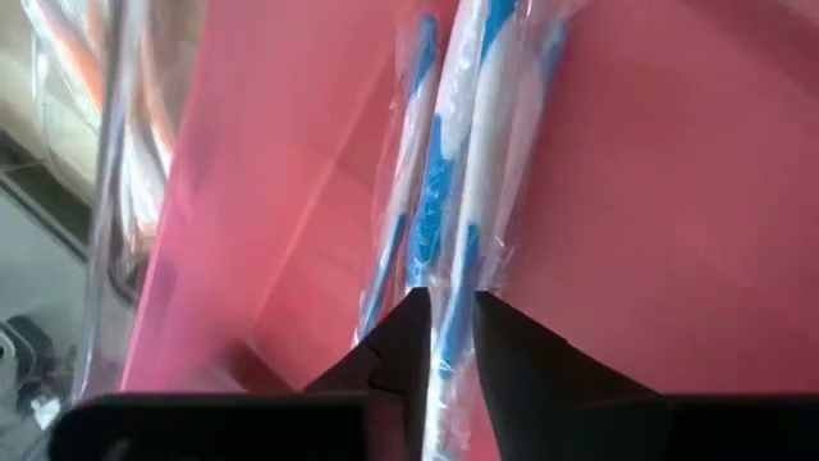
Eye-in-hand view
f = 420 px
**Question:** How far in the gripper's pointing direction does the blue-and-white wrapped toothbrush at <479, 192> lie beyond the fingertips? Answer in centimeters. Use a full sentence.
**Answer:** The axial distance from the jaws to the blue-and-white wrapped toothbrush at <479, 192> is 1.6 centimeters.

**Question:** Please state the horizontal and vertical adjustment that aligns the gripper's axis with the blue-and-white wrapped toothbrush at <479, 192>. Answer in centimeters. Use a full sentence.
**Answer:** The sideways and vertical offset from the gripper's axis to the blue-and-white wrapped toothbrush at <479, 192> is 0.8 centimeters to the right and 2.7 centimeters up.

